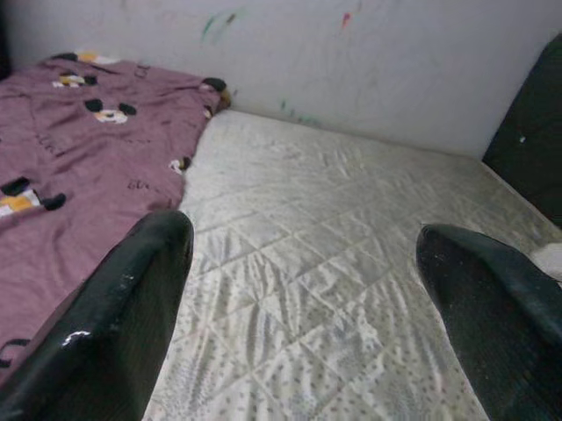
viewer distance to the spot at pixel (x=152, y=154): 88.0 cm
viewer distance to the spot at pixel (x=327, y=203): 90.8 cm
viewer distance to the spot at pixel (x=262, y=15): 120.8 cm
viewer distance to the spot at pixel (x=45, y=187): 69.6 cm
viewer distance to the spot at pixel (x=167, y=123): 105.6 cm
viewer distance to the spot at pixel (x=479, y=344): 7.5 cm
